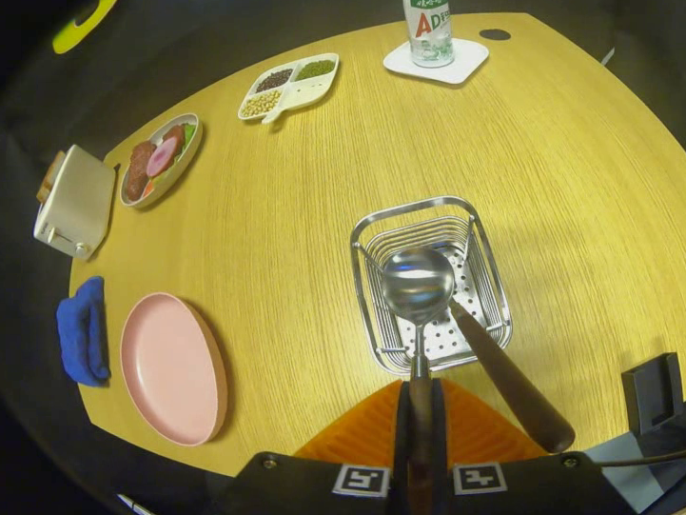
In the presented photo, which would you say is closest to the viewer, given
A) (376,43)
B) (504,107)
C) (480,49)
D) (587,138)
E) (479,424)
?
(479,424)

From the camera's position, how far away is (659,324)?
0.483 feet

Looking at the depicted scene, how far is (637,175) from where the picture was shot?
0.189 m

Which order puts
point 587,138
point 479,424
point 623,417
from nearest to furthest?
point 479,424
point 623,417
point 587,138

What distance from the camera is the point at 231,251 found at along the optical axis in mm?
341

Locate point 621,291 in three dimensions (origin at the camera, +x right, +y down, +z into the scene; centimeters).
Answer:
(22.6, 3.5, 17.4)

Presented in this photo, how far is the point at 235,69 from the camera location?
512 mm

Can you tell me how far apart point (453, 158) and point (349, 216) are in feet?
0.402

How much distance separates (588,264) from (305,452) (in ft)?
0.834

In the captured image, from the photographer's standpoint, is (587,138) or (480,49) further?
(480,49)

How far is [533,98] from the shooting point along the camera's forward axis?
26.3 cm

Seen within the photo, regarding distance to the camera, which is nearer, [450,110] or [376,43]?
[450,110]

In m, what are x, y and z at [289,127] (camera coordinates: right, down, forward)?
(-0.085, -0.202, 0.386)

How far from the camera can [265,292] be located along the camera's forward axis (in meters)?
0.307

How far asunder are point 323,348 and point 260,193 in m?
0.218

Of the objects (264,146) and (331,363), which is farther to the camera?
(264,146)

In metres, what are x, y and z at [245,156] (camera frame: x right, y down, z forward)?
(-0.145, -0.157, 0.395)

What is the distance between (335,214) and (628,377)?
321 mm

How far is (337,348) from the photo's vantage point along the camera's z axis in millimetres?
260

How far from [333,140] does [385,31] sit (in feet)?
1.107

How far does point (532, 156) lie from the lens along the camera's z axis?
243 millimetres

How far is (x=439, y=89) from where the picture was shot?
0.316 m

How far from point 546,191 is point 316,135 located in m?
0.278
